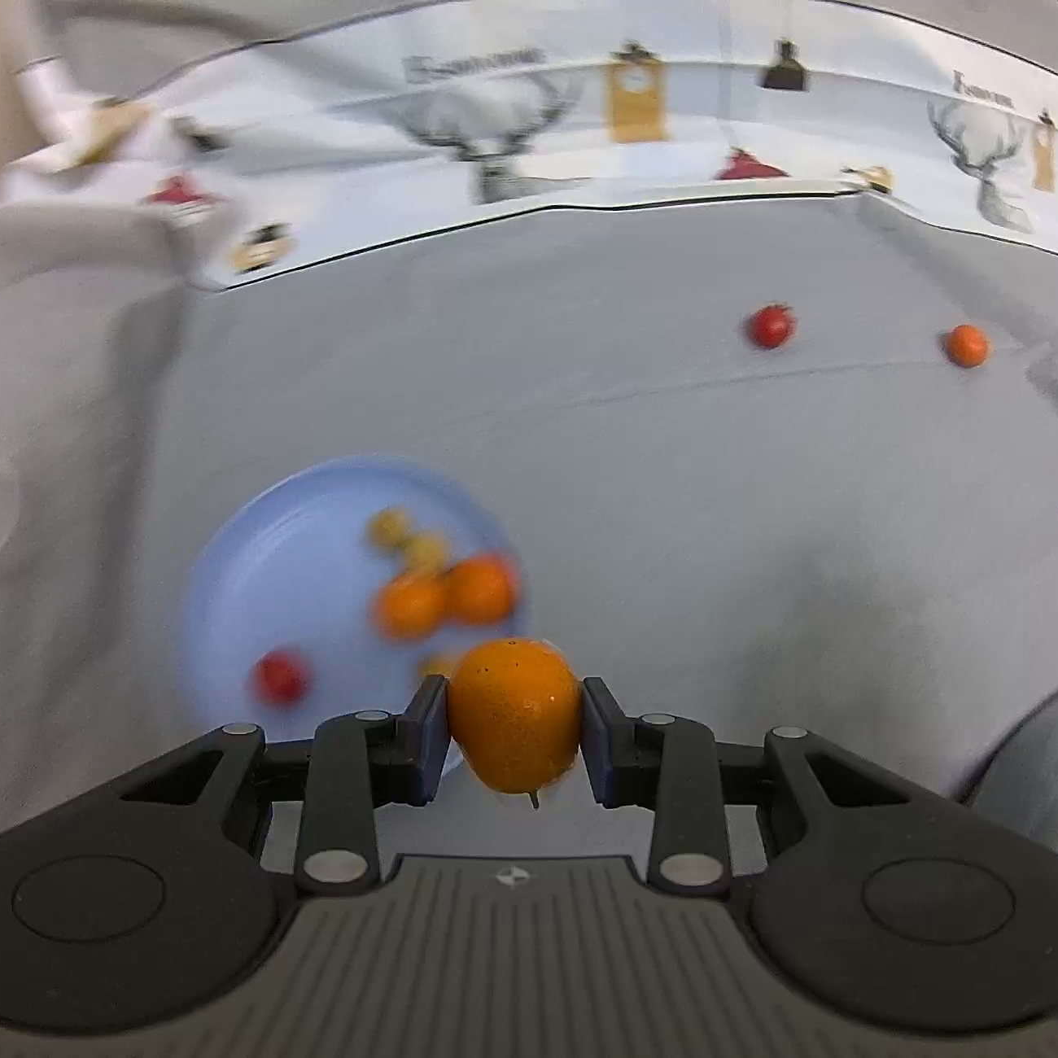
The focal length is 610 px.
> In the picture, is moving to the blue plate @ (292, 574) from the centre a move away from or towards the left edge?
towards
> Is the blue plate @ (292, 574) closer to the image's left edge than to its right edge?
yes
